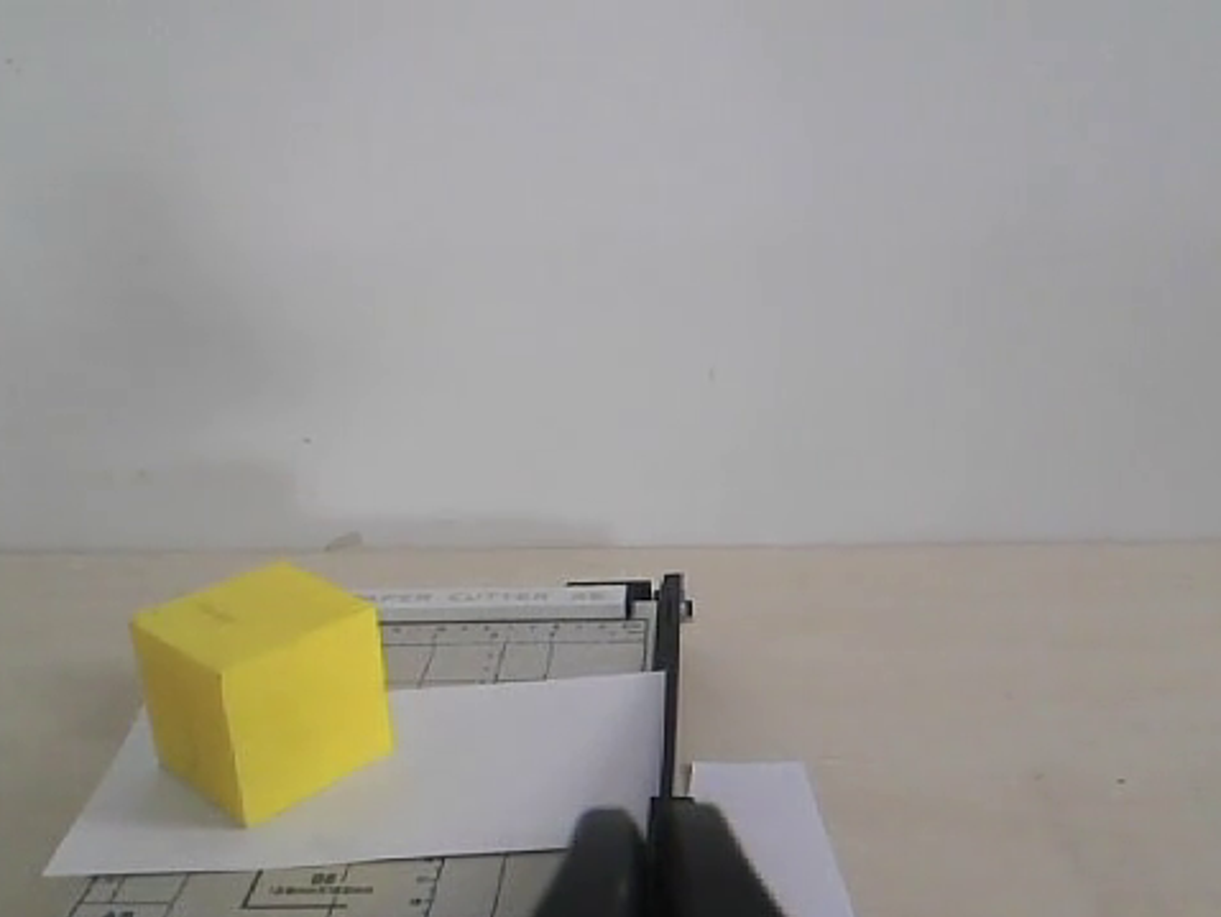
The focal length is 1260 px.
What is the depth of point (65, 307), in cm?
65.2
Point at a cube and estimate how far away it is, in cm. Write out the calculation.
Location: (264, 670)
Opposite edges: (154, 730), (382, 655)
Apparent span = sqrt((382 - 154)**2 + (730 - 655)**2) = 240 px
True span ~ 8.3 cm
Depth = focal length * true span / apparent span = 1260 * 8.3 / 240 = 43.6 cm
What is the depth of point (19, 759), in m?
0.528
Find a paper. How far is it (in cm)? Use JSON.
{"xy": [765, 798], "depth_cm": 48.5}
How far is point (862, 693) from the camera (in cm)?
55.0
